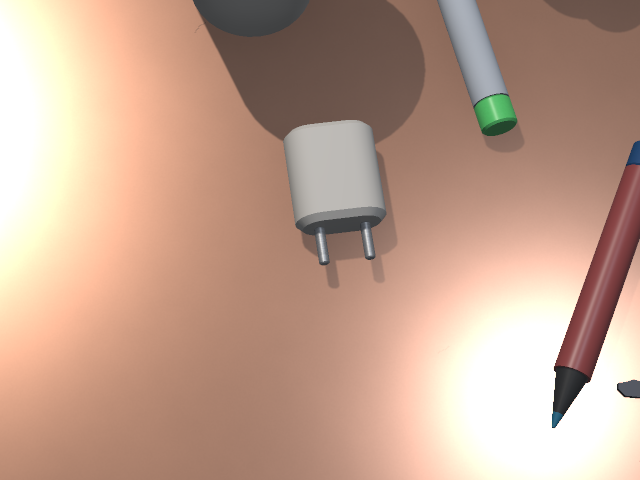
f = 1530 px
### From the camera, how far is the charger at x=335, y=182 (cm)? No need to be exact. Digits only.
62

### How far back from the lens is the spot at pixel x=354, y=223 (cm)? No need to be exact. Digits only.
63

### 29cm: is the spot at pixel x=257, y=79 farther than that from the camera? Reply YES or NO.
YES.

